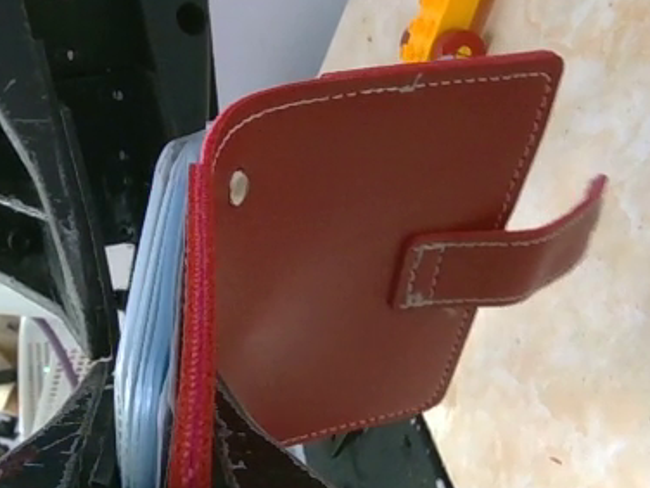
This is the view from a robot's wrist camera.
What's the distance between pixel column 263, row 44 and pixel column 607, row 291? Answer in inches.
19.5 inches
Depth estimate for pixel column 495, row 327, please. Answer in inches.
15.2 inches
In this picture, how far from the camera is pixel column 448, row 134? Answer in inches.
6.2 inches
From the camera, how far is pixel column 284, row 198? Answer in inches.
5.7 inches
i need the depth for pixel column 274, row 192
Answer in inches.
5.6 inches
